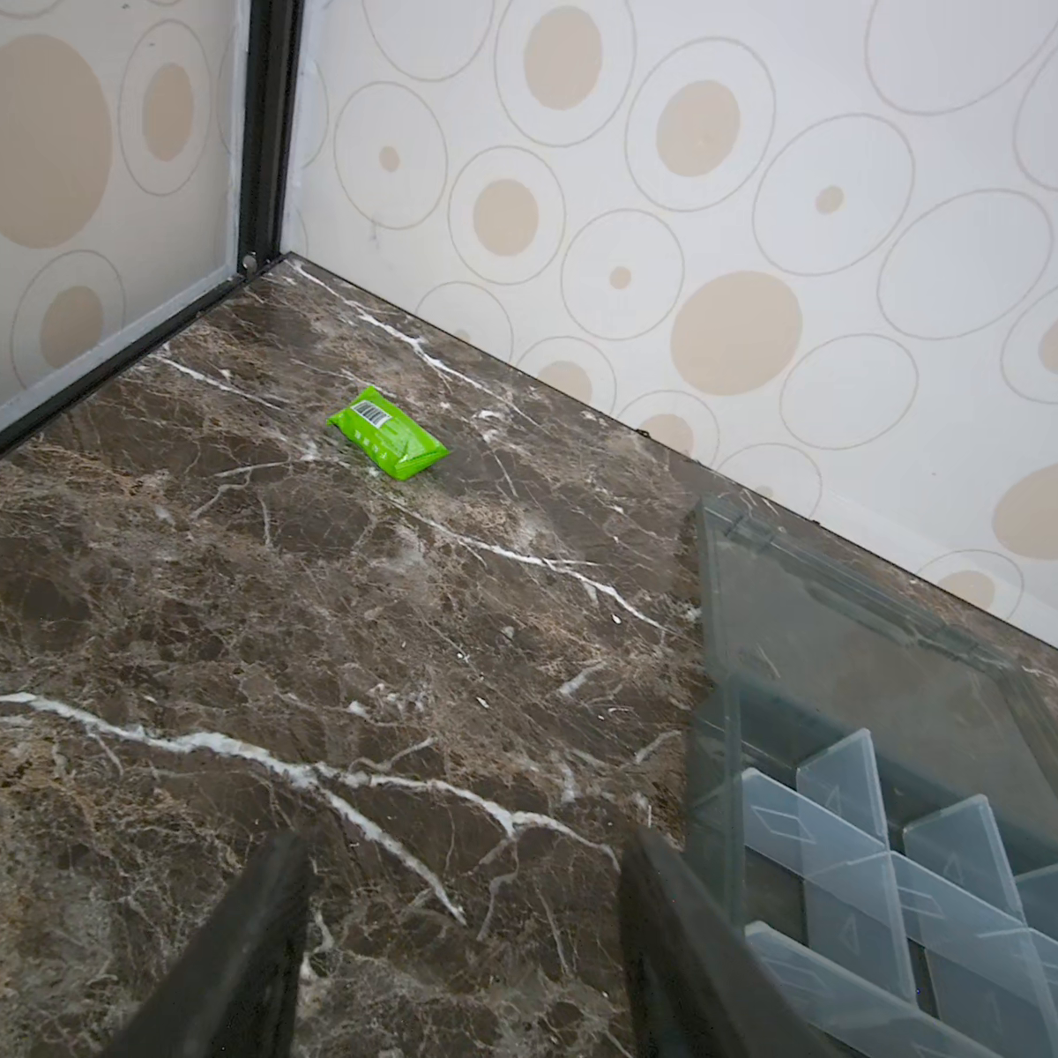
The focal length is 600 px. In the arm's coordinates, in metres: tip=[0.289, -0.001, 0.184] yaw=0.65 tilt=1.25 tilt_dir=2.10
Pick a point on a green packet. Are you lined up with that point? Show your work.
Green packet: pixel (375, 424)
Spot straight below the gripper: (286, 1023)
Offset right in the image ≈ 0.000 m
Offset up in the image ≈ 0.301 m
Image right, in the arm's axes = (cos(yaw), sin(yaw)) = (cos(0.65), sin(0.65)) = (0.796, 0.605)
Image up, in the arm's axes = (-sin(yaw), cos(yaw)) = (-0.605, 0.796)
Move = offset right · image right + offset up · image up = 0.000 · (0.796, 0.605) + 0.301 · (-0.605, 0.796) = (-0.182, 0.240) m
Goal = tip + move = (0.289, -0.001) + (-0.182, 0.240) = (0.107, 0.239) m
Length of the move = √((-0.182)² + 0.240²) = 0.301 m
Lined up (within 0.02 m)? 0.301 ≥ 0.02, so no
